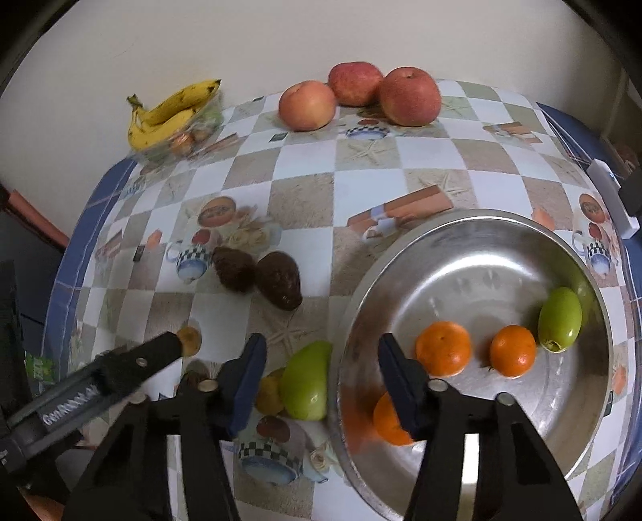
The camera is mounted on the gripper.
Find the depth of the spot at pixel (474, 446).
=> The spot at pixel (474, 446) has a depth from the camera of 11.4 centimetres.
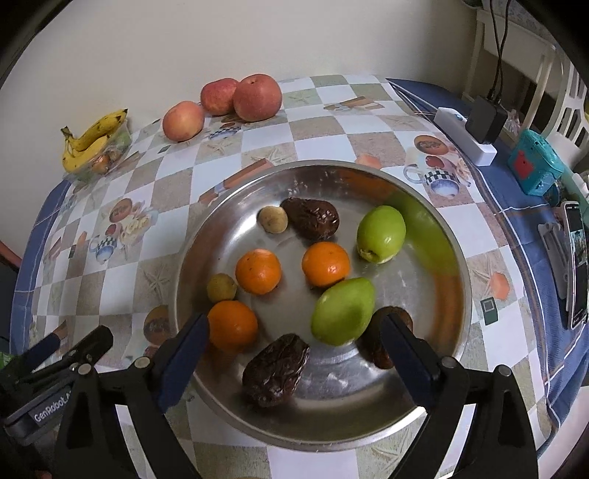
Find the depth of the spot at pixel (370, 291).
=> The spot at pixel (370, 291) has a depth from the camera of 14.2 centimetres.
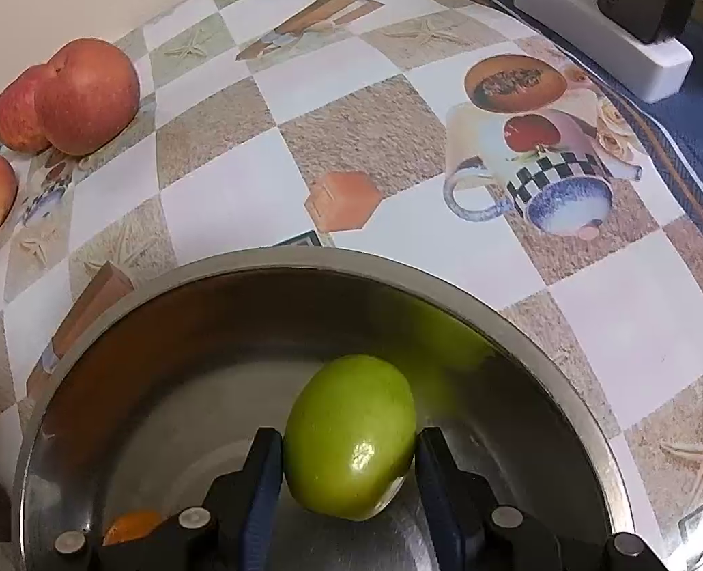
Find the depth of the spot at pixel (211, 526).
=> The spot at pixel (211, 526) has a depth from the camera of 6.9 centimetres.
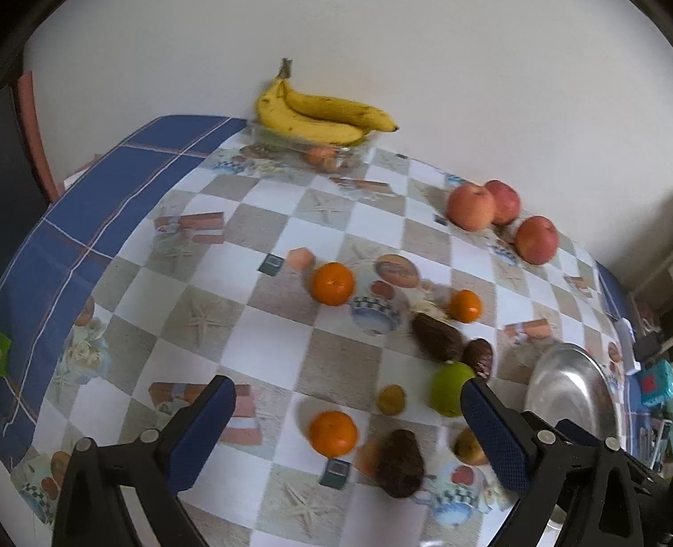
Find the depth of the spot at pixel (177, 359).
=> The spot at pixel (177, 359) has a depth from the camera of 19.3 centimetres.
